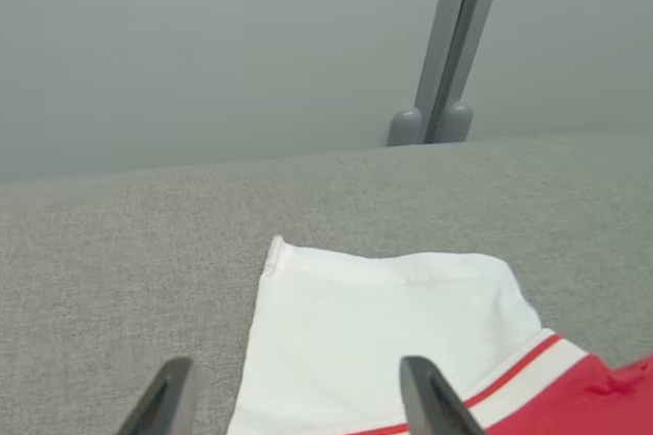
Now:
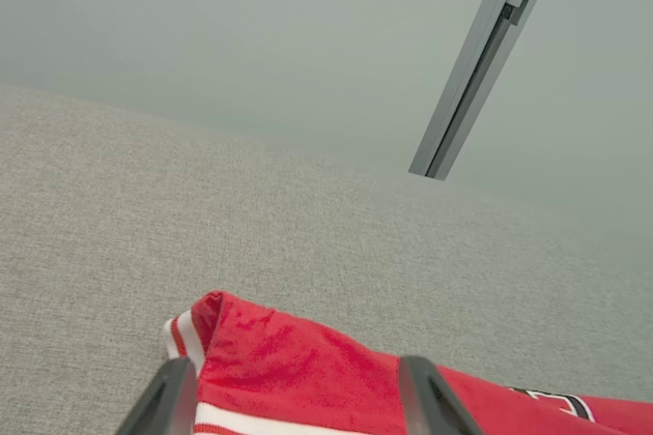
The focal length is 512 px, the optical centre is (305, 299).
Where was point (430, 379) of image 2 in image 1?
on the gripper
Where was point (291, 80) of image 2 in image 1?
[244, 45]
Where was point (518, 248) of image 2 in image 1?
[631, 270]
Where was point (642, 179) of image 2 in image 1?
out of view
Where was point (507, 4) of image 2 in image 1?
out of view
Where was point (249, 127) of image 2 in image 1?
[208, 117]
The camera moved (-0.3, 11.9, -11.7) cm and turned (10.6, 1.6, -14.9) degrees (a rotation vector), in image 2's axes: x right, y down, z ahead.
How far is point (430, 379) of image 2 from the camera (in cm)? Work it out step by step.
Match in image 1: it moves with the camera, so can't triangulate
Depth ~ 9.5 cm
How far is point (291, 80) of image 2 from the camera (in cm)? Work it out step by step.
Match in image 1: (244, 45)
Lens distortion: small
Without the rotation = (244, 45) rotated by (-10.6, -1.6, 14.9) degrees = (286, 145)
Disparity in y = 145 - 80 = 65 px
Pixels from centre = 145 - 299 = -154 px
Depth = (focal length * move down - pixels from centre * move ahead) / disparity = (512 * 11.9 - (-154) * (-11.7)) / 65 = (6092.8 - 1801.8) / 65 = 4291 / 65 = 66.0 cm
